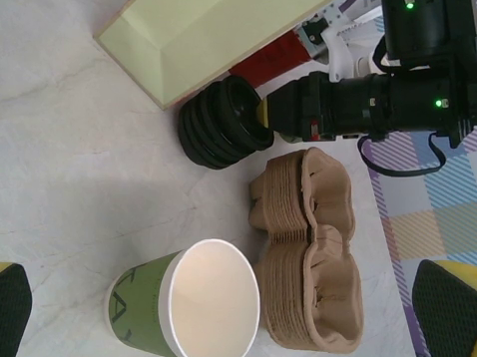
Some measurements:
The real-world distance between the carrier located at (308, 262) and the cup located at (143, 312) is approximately 18.0 centimeters.
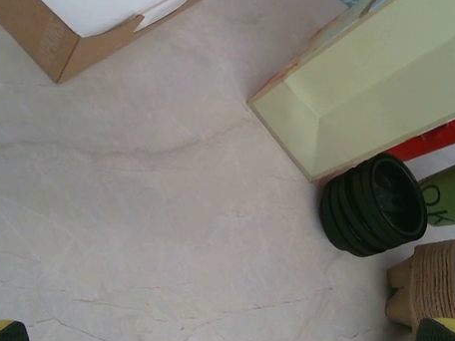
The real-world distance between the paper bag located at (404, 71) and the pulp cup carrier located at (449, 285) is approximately 20.5 centimeters.
